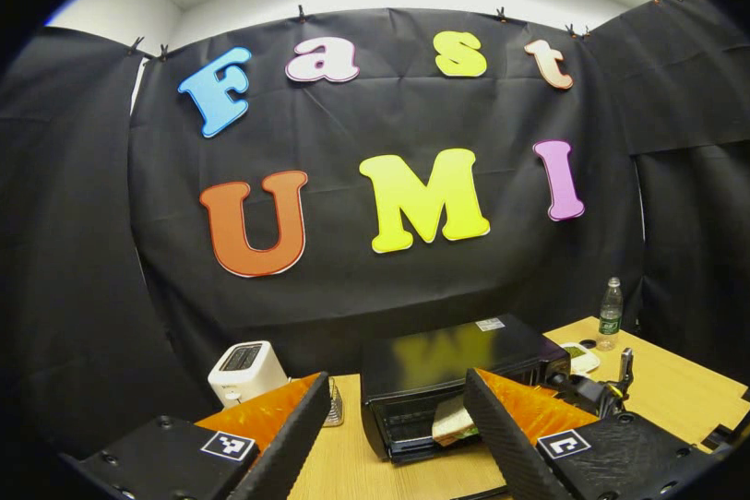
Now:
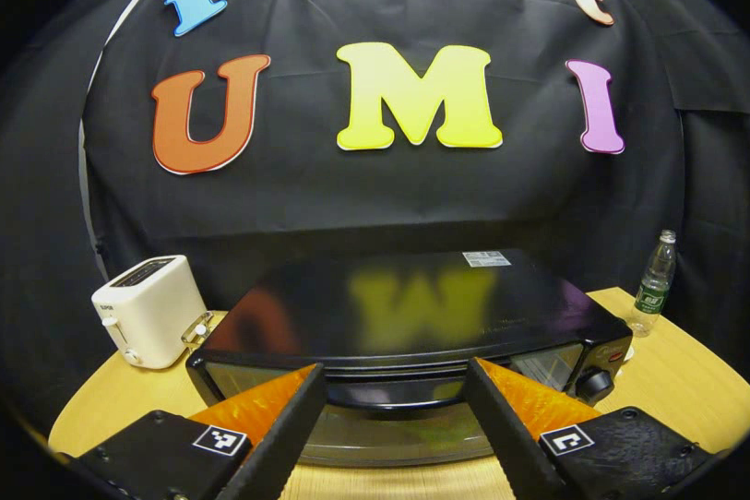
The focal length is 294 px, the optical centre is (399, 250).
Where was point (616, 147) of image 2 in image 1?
[577, 211]
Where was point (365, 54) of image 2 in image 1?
[382, 169]
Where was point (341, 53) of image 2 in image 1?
[363, 168]
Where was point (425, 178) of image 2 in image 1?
[438, 265]
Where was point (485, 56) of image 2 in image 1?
[471, 155]
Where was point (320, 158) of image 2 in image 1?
[360, 260]
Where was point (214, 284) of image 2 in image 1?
[291, 362]
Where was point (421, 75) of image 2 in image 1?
[425, 183]
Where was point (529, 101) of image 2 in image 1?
[507, 188]
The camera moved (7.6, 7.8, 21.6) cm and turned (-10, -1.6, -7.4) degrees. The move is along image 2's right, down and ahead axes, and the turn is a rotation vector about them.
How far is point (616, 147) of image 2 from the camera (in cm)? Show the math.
Same point in image 1: (577, 211)
Lens distortion: too large to triangulate
Estimated depth ≈ 52.3 cm
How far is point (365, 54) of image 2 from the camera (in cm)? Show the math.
Same point in image 1: (382, 169)
Lens distortion: too large to triangulate
Estimated depth ≈ 44.3 cm
